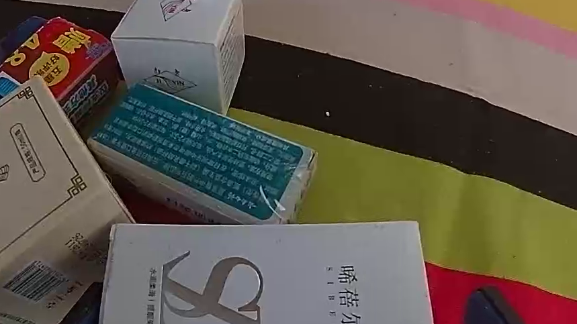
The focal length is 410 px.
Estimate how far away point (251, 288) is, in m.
0.097
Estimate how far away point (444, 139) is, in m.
0.165
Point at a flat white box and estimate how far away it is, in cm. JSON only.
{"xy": [266, 306], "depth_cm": 9.4}
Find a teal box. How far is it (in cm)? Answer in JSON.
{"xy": [205, 166], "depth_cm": 12.3}
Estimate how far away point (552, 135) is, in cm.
17.0
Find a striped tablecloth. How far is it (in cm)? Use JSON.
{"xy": [434, 38], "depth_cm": 19.8}
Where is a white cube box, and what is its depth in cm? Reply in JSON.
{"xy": [182, 38], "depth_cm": 13.2}
